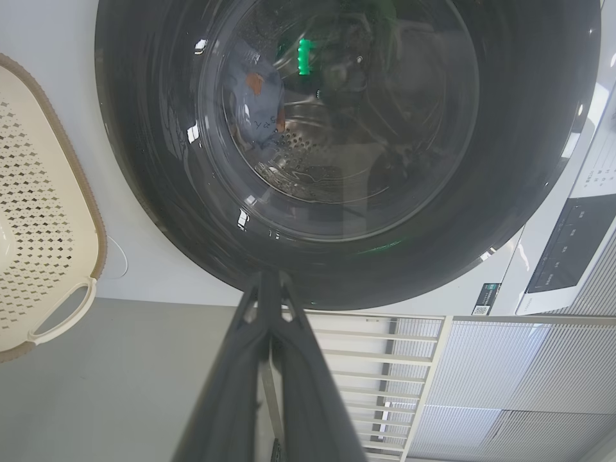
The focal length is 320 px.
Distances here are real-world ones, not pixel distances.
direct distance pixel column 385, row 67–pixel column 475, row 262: 9.2 inches.
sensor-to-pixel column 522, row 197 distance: 12.5 inches.
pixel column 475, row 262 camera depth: 14.4 inches.
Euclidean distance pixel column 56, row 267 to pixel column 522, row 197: 22.2 inches.
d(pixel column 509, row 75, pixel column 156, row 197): 14.7 inches.
